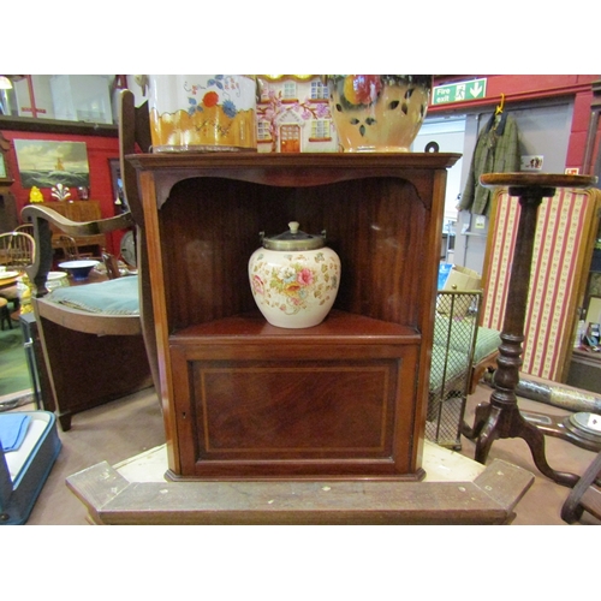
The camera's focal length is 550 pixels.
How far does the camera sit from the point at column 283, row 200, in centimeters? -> 106.5 centimeters.
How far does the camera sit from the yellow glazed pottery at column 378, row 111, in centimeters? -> 88.0 centimeters.
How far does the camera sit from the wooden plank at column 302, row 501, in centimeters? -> 93.3 centimeters.
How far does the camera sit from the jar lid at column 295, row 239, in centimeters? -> 93.4 centimeters.
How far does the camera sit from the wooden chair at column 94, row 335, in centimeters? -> 157.8 centimeters.
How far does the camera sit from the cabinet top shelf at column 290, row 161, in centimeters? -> 84.3 centimeters.
